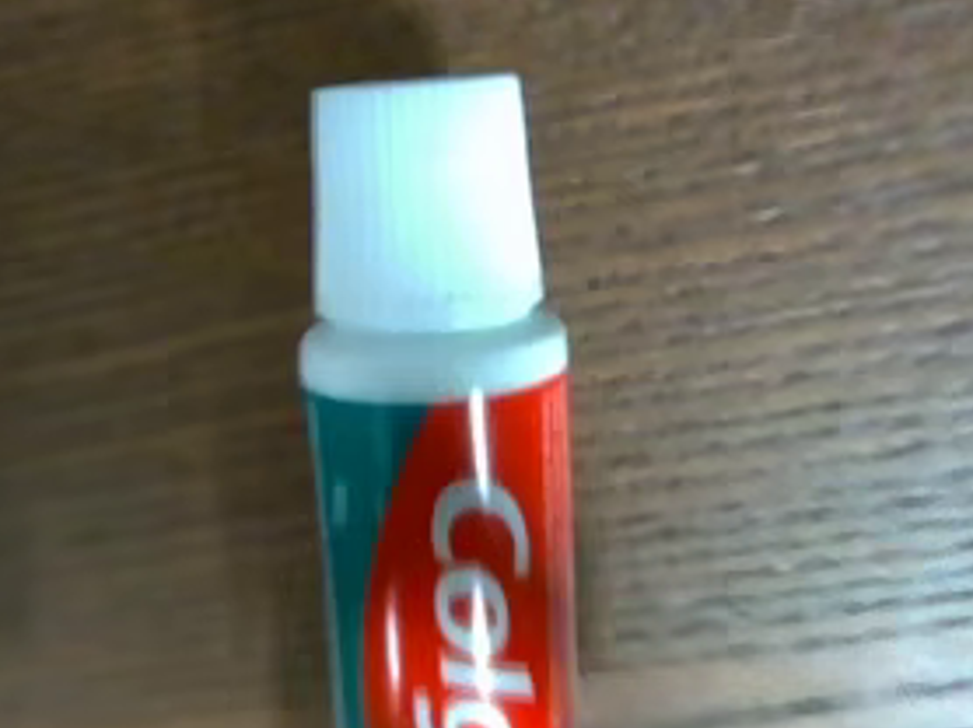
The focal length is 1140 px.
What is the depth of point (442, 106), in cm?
8.7
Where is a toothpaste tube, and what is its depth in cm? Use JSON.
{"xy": [435, 355], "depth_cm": 8.9}
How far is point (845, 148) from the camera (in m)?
0.102
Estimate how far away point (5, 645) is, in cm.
12.1
